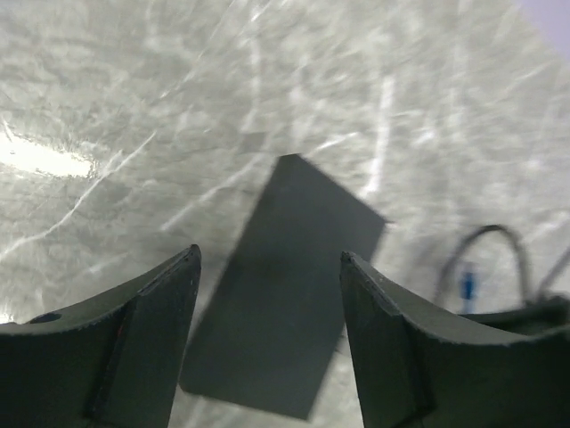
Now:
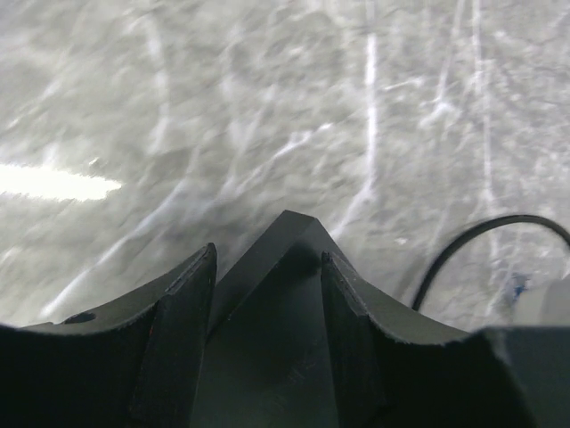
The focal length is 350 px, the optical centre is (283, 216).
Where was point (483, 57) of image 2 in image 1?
[458, 104]
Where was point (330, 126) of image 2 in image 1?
[355, 134]
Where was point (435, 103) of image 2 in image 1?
[422, 131]
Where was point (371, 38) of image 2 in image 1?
[388, 78]
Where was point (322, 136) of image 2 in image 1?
[349, 141]
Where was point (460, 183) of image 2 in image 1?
[432, 191]
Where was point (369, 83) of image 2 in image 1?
[383, 109]
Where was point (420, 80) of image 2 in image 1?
[416, 113]
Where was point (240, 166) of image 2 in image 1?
[295, 151]
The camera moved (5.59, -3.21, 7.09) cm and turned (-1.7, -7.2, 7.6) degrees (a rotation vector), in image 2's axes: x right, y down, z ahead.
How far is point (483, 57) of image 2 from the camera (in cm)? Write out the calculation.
Same point in image 1: (458, 104)
Lens distortion: small
Without the rotation = (458, 104) rotated by (1.7, 7.2, -7.6) degrees = (500, 57)
Disparity in x = 500 - 483 = 17 px
Pixels from centre = 500 - 283 = 217 px
Depth = (focal length * move right - pixels from centre * move ahead) / disparity = (350 * 5.59 - 217 * 7.09) / 17 = (1956.5 - 1538.53) / 17 = 417.97 / 17 = 24.6 cm
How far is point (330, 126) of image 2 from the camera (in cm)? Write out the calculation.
Same point in image 1: (355, 134)
Lens distortion: small
Without the rotation = (355, 134) rotated by (1.7, 7.2, -7.6) degrees = (390, 108)
Disparity in x = 390 - 330 = 60 px
Pixels from centre = 390 - 283 = 107 px
Depth = (focal length * move right - pixels from centre * move ahead) / disparity = (350 * 5.59 - 107 * 7.09) / 60 = (1956.5 - 758.63) / 60 = 1197.87 / 60 = 20.0 cm
